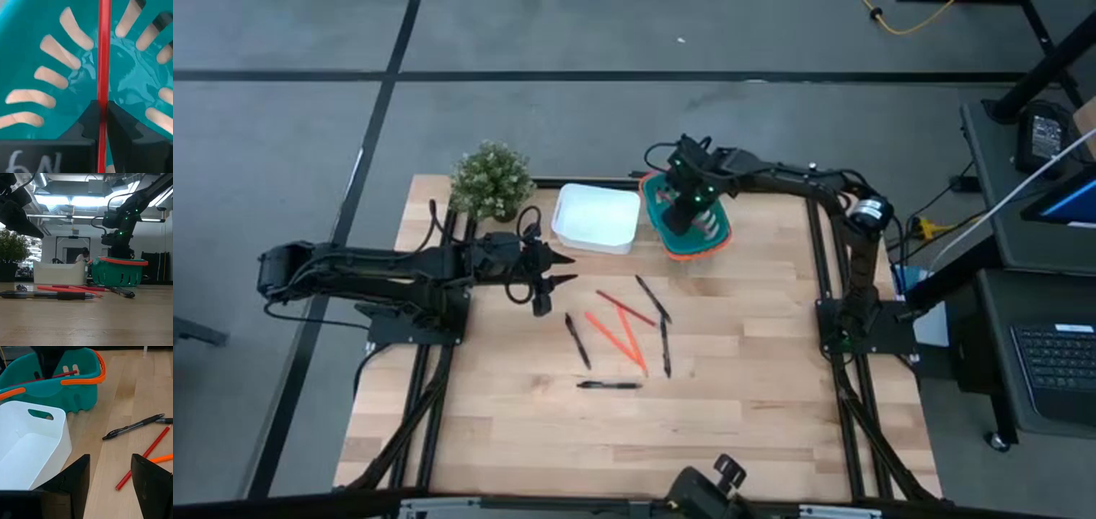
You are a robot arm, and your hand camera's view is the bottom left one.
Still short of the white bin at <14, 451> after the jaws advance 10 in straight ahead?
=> nope
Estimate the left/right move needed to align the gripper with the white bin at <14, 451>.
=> 17.4 cm to the left, more or less.
